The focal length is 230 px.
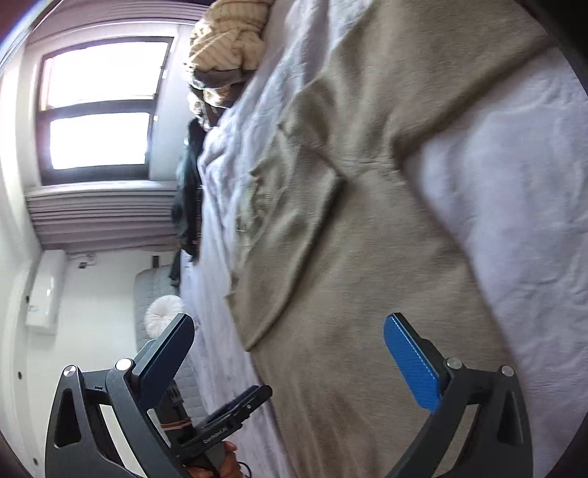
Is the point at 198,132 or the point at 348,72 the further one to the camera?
the point at 198,132

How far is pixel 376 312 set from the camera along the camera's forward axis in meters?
0.169

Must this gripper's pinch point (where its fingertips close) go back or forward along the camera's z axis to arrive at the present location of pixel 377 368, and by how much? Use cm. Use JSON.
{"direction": "forward", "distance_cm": 3.0}

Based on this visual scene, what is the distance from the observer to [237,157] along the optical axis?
446 millimetres

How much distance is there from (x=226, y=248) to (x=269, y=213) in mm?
254

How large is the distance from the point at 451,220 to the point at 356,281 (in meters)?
0.102

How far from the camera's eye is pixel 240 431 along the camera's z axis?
0.530 m

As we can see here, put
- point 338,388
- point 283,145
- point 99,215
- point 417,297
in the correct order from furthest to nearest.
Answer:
point 99,215 > point 283,145 > point 338,388 > point 417,297

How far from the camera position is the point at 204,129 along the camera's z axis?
2.658ft

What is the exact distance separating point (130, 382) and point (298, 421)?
1.015 ft

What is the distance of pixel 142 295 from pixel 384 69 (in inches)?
82.10

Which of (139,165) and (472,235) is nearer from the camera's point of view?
(472,235)

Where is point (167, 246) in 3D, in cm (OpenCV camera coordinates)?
(-137.7, -5.0, 229.8)

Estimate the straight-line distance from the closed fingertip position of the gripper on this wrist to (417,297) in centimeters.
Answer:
8.6

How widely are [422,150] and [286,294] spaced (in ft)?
0.793

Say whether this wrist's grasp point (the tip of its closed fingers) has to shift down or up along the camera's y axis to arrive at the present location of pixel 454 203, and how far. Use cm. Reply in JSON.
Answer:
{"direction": "up", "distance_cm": 6.4}

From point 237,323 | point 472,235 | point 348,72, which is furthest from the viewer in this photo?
point 237,323

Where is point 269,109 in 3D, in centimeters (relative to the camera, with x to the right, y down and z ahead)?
(-2.9, -20.1, 27.7)

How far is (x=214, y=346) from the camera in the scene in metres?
0.671

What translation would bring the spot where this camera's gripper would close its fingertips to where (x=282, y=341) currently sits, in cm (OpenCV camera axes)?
(-1.1, 9.8, 18.8)

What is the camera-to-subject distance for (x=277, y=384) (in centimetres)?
33.5

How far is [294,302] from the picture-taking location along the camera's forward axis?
0.960ft

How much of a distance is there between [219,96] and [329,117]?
1.369 ft

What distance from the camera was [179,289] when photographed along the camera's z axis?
1646 mm

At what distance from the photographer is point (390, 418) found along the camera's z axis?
5.34 inches

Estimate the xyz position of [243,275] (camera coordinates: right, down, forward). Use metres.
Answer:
(-0.089, 0.048, 0.429)
